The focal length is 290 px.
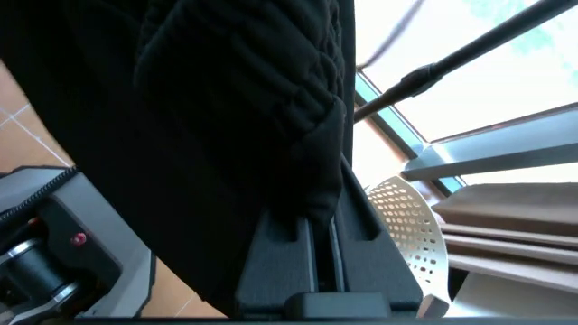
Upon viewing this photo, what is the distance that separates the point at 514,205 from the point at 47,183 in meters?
1.310

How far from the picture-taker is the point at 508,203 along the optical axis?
91.6 cm

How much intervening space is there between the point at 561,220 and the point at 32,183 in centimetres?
133.9

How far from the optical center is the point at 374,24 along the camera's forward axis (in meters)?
1.181

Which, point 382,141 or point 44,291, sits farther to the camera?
point 382,141

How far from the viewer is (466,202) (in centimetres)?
106.7

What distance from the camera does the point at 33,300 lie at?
70.2 centimetres

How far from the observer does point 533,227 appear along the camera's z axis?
0.846m

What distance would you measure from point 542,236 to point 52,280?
132.1 centimetres

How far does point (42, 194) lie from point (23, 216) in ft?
0.211

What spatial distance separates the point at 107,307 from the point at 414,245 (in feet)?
3.082

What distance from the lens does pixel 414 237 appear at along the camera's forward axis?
1.017 metres

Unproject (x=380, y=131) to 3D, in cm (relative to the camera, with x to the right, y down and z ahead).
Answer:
(42.1, -14.9, 131.2)

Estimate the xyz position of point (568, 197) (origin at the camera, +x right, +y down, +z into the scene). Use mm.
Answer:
(755, 88, 771)

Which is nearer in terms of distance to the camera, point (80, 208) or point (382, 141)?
point (80, 208)

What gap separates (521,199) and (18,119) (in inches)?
62.27

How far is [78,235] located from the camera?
729 mm

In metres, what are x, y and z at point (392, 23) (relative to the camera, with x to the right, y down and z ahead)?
(0.409, -0.551, 1.123)

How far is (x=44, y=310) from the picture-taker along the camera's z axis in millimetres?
697

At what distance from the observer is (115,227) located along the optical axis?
2.532 feet
